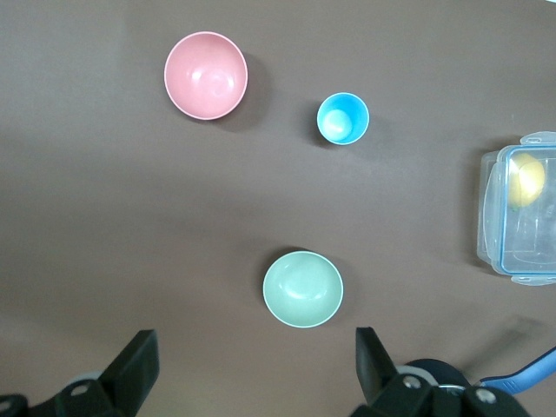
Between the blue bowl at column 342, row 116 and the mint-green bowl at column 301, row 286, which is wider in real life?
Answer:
mint-green bowl
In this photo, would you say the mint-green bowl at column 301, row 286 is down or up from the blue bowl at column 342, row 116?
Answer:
down
